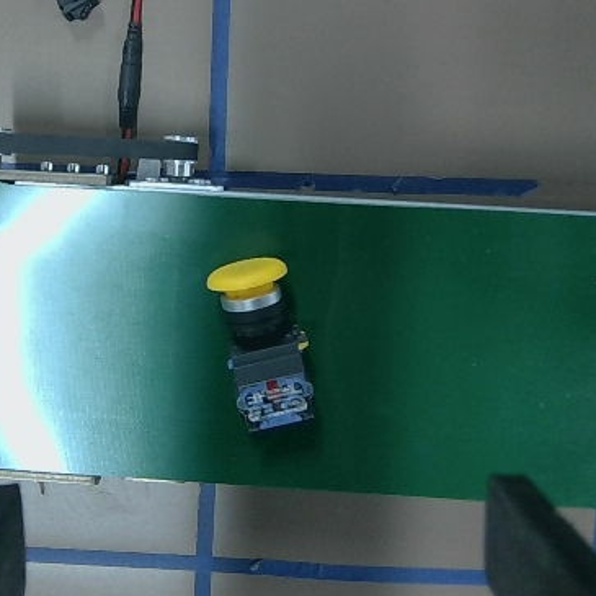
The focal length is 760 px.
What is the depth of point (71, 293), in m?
0.382
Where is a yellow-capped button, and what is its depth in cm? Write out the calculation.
Position in the image: (252, 278)
Opposite edges: (208, 286), (287, 271)
Apparent size = √((287 - 208)² + (286 - 271)²) = 80 px
True size ≈ 3.9 cm
Depth = focal length · true size / apparent size = 760 · 3.9 / 80 = 37.0 cm
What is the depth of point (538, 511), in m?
0.127
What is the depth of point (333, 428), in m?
0.381
